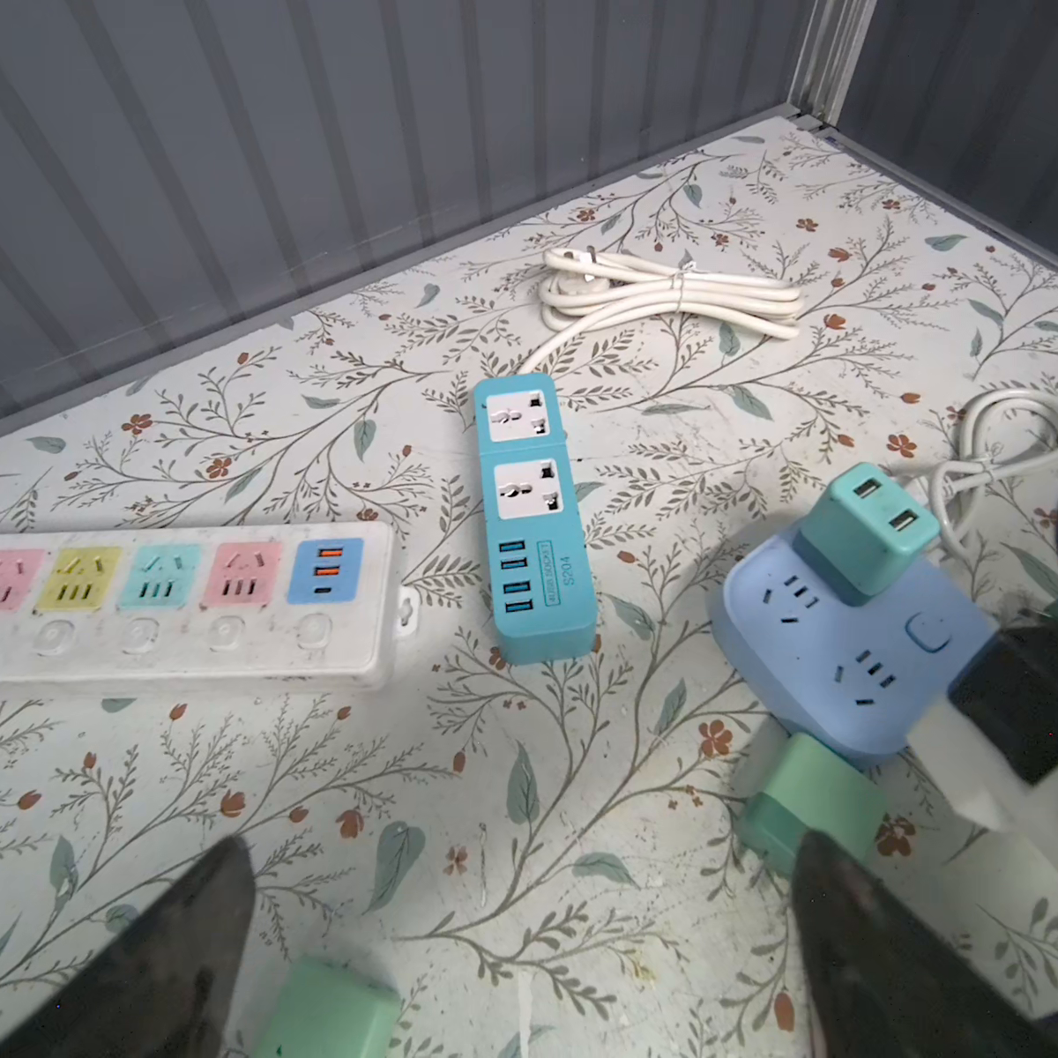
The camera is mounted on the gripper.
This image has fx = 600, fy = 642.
How far should the jaws open to grab the blue power strip near (534, 534)?
=> ~4.7 cm
Is the blue power strip near (534, 534) nearer the camera than the plug near (864, 534), or is it the reverse?
=> the plug
wondering how long the blue power strip near (534, 534) is
=> ~15.9 cm
